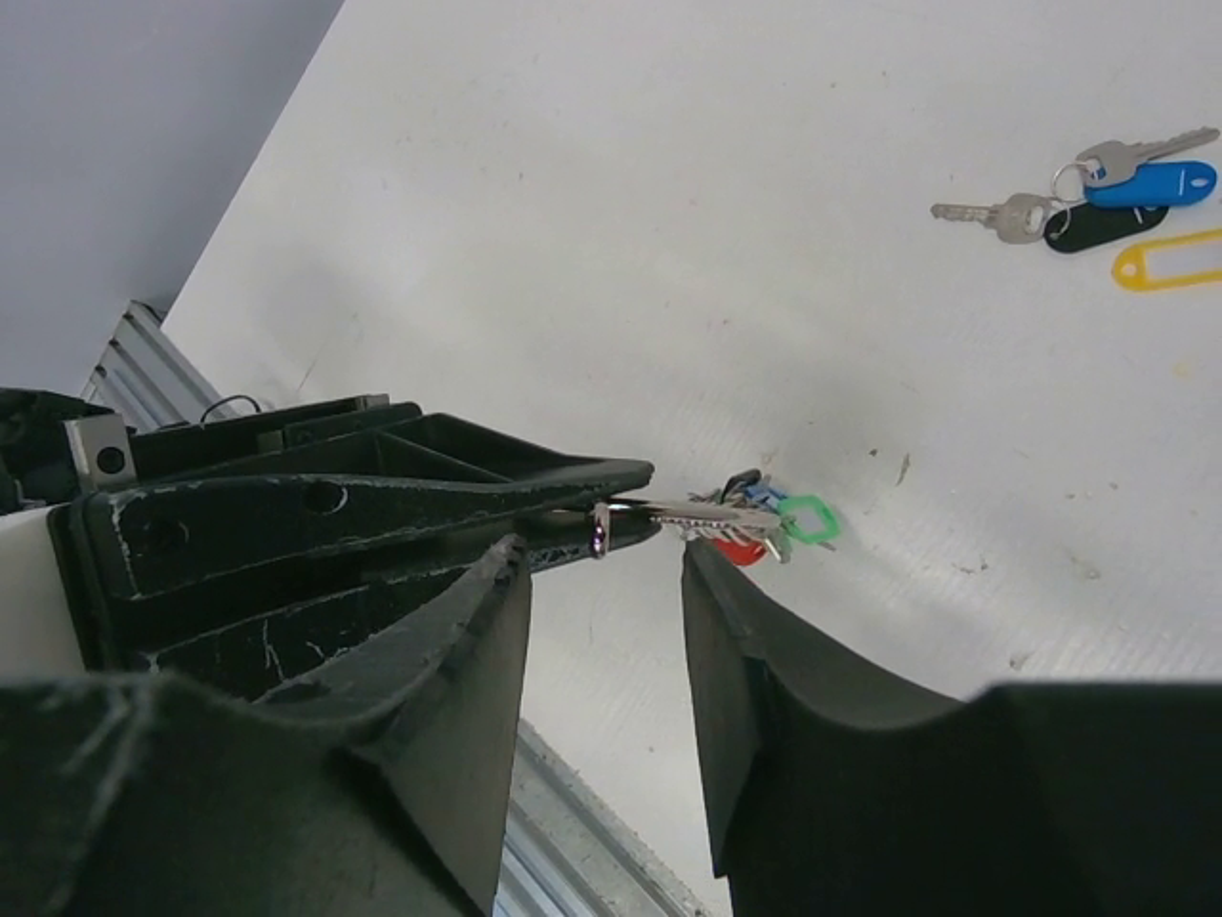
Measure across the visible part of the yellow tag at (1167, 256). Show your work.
Real size: about 2.2 cm
Edges: (1165, 240), (1173, 287)
Apparent size = sqrt((1173 - 1165)^2 + (287 - 240)^2) = 48 px
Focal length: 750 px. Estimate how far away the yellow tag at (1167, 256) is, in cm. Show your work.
Depth = focal length * real size / apparent size = 750 * 2.2 / 48 = 34.4 cm
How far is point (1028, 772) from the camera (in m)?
0.033
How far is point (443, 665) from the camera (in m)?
0.082
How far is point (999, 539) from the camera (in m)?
0.334
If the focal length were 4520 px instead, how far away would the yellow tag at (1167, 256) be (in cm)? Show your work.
Depth = focal length * real size / apparent size = 4520 * 2.2 / 48 = 207.2 cm
